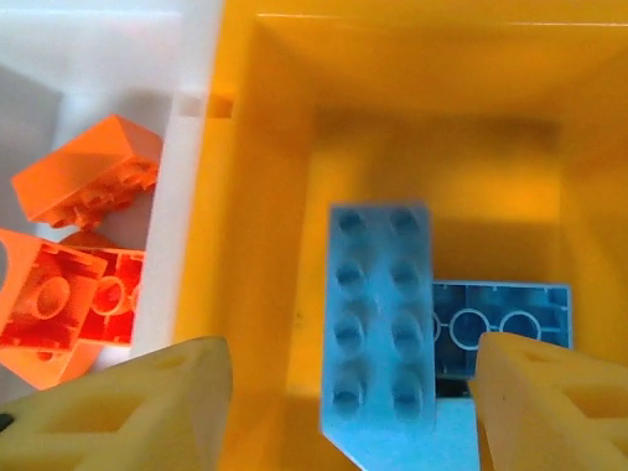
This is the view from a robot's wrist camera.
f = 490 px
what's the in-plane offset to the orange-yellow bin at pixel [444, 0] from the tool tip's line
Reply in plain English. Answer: 0.024m right and 0.059m up in the gripper frame.
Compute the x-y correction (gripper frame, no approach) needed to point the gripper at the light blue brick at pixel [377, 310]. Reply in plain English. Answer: The gripper should go 0.008m right and 0.024m down.
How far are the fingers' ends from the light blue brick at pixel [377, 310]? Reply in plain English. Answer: I estimate 0.048m.
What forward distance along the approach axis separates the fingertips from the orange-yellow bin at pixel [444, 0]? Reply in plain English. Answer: Roughly 0.062m.
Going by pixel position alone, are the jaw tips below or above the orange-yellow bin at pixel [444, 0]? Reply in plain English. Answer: In the camera image, the jaw tips are below the orange-yellow bin at pixel [444, 0].
